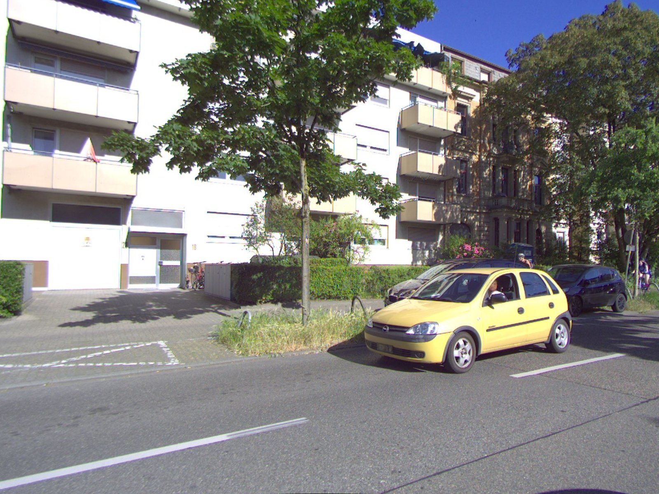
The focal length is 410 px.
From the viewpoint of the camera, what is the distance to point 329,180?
8.69 metres

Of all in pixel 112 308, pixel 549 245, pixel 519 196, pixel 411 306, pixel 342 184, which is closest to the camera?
pixel 411 306

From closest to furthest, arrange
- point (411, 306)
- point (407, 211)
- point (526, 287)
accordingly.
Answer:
point (411, 306), point (526, 287), point (407, 211)

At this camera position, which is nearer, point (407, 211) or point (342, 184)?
point (342, 184)

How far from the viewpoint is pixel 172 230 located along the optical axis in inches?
697

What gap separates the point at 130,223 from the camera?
16084mm

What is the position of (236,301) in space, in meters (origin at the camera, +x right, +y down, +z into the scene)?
(-2.74, 1.54, 11.92)

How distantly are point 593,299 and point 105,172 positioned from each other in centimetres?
1727

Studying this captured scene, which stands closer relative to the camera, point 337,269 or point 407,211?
point 337,269

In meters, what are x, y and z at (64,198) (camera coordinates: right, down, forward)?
(-10.32, -1.83, 15.71)

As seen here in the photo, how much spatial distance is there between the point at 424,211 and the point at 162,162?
63.5ft

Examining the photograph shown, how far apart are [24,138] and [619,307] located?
71.7 feet

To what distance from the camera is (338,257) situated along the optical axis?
15956 mm

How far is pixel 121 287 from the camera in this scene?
51.4ft

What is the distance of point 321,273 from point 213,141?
738 cm

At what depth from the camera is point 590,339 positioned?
7840 mm

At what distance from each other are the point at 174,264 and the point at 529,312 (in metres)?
15.3

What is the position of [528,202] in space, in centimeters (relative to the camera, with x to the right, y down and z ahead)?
(1427, -309, 2927)

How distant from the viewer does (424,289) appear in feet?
24.1

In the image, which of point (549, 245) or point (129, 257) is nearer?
point (129, 257)

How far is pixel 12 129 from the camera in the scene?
14893 millimetres

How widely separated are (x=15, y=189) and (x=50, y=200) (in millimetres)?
1108

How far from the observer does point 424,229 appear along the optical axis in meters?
25.9
